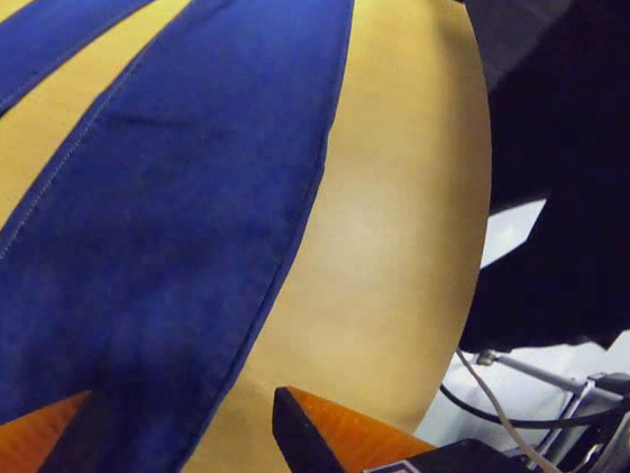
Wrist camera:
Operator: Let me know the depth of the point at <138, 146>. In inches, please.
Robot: 8.5 inches
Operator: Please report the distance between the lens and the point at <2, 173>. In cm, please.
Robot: 18.0 centimeters
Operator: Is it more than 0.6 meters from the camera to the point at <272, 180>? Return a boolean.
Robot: false
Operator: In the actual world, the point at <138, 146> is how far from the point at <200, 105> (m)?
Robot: 0.061 meters
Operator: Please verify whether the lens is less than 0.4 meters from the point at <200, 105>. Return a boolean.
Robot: true
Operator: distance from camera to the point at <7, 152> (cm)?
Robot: 18.7 centimeters
